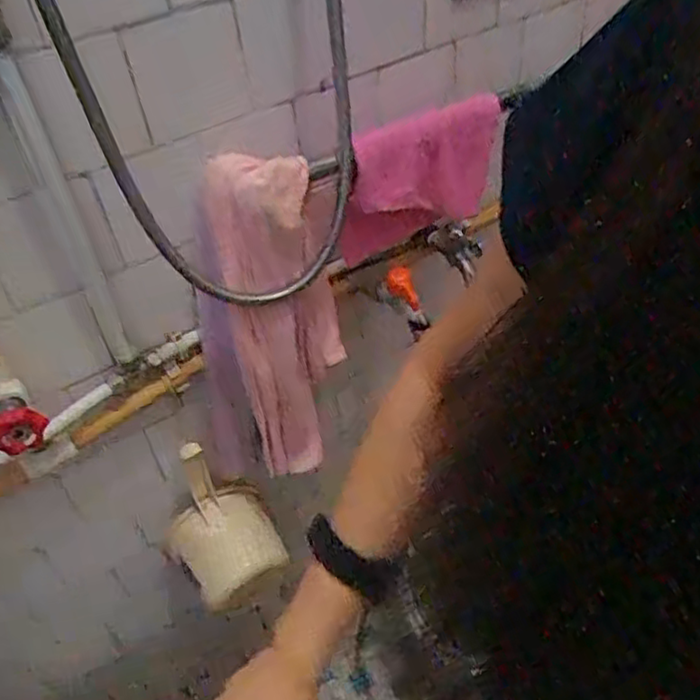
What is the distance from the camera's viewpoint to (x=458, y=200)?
0.78 meters

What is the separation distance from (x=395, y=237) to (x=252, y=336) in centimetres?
20.0

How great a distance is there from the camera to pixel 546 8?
0.76 m

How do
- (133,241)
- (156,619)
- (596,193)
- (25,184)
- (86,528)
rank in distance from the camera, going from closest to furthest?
(596,193), (25,184), (133,241), (86,528), (156,619)

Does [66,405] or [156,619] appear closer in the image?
[66,405]

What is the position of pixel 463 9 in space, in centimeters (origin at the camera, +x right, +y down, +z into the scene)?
(11.7, -35.3, 69.8)

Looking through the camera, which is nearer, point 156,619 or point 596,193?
point 596,193

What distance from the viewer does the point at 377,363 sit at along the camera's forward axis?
0.94m

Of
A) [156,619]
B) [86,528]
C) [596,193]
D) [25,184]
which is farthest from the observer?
[156,619]

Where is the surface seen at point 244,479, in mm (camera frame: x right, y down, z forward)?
(-142, 174, 904)

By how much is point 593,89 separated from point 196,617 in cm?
89.1

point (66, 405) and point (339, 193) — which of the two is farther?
point (66, 405)

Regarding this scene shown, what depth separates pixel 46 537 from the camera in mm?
798

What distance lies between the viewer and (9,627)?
0.84 m

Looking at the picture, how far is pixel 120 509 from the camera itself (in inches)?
32.80

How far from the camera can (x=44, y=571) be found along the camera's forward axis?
2.717 feet

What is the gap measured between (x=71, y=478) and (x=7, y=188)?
32.1 cm

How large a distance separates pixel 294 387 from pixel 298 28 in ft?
1.27

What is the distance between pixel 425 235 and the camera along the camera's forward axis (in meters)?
0.82

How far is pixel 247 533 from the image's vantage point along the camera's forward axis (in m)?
0.94

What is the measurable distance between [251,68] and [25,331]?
0.35 meters

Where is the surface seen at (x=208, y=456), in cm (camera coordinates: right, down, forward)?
(-18.0, 13.6, 85.9)

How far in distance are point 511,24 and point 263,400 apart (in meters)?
0.51
